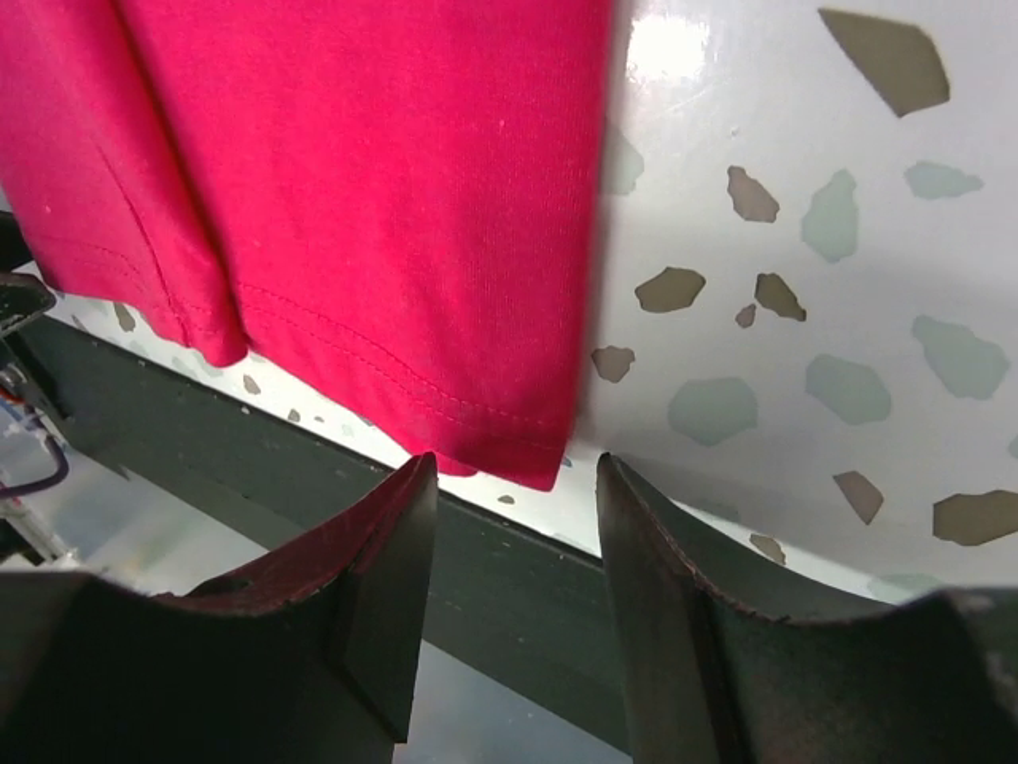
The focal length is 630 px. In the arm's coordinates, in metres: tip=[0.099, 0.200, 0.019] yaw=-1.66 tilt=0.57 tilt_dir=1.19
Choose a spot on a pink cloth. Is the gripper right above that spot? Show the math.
Pink cloth: pixel (387, 159)
Spot straight below the gripper: (526, 454)
Offset right in the image: about -0.034 m
Offset up in the image: about 0.065 m
Image right, in the arm's axes = (cos(yaw), sin(yaw)) = (cos(-1.66), sin(-1.66)) = (-0.089, -0.996)
Image up, in the arm's axes = (-sin(yaw), cos(yaw)) = (0.996, -0.089)
Move = offset right * image right + offset up * image up = -0.034 * (-0.089, -0.996) + 0.065 * (0.996, -0.089) = (0.068, 0.028) m
Goal = tip + move = (0.099, 0.200) + (0.068, 0.028) = (0.167, 0.228) m
Length of the move = sqrt(0.068^2 + 0.028^2) = 0.074 m
Lined up (within 0.02 m)? 0.074 >= 0.02, so no
